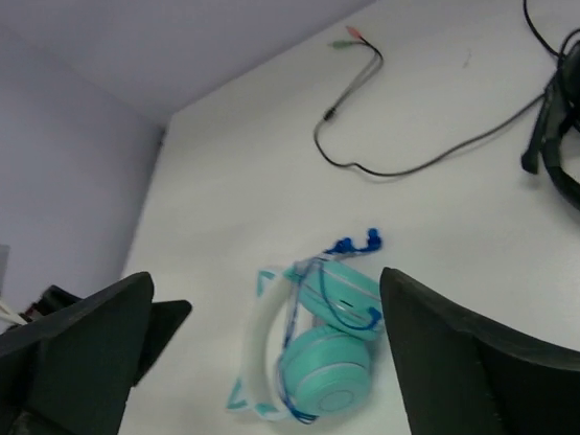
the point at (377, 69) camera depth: 559 millimeters
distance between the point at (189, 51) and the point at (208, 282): 441 millimeters
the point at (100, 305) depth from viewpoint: 107 millimeters
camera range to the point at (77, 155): 834 millimeters
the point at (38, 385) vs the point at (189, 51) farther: The point at (189, 51)
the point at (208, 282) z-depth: 609 millimeters
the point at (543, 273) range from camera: 333 millimeters
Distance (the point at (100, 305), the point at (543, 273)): 340 millimeters
